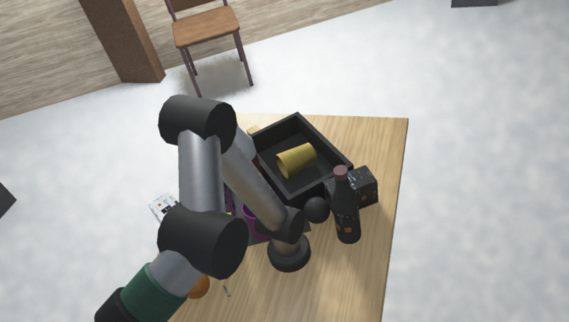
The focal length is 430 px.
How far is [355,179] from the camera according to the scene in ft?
3.579

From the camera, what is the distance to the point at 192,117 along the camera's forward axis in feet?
2.002

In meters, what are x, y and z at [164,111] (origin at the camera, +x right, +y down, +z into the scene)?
(-0.176, -0.073, 0.634)

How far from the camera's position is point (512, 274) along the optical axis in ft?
5.849

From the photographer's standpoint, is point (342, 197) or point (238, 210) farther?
point (238, 210)

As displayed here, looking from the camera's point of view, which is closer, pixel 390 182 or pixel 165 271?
pixel 165 271

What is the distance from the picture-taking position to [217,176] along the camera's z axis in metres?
0.587

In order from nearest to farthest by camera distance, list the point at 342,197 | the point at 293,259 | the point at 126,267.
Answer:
the point at 342,197
the point at 293,259
the point at 126,267

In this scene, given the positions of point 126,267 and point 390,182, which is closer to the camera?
point 390,182

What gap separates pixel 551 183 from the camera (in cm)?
206.5

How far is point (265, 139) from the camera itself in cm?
133.3

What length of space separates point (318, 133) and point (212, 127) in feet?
2.204

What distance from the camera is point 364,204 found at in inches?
44.06

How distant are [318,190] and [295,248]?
185 millimetres

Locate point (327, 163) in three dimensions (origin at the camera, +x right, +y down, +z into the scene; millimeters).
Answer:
(124, 7, 1264)

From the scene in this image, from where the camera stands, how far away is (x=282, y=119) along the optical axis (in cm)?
133.2

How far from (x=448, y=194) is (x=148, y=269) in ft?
6.118

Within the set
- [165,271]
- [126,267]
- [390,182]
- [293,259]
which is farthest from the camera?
[126,267]

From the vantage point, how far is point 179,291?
1.764ft

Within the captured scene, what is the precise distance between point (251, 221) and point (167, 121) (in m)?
0.489

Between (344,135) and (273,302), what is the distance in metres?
0.578

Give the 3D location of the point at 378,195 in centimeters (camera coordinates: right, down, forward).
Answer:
(24.1, 8.9, 111.3)

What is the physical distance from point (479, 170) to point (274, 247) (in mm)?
1561
